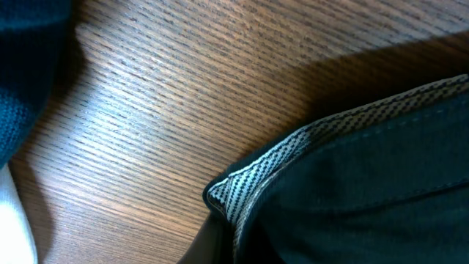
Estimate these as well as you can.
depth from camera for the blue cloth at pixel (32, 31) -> 56mm
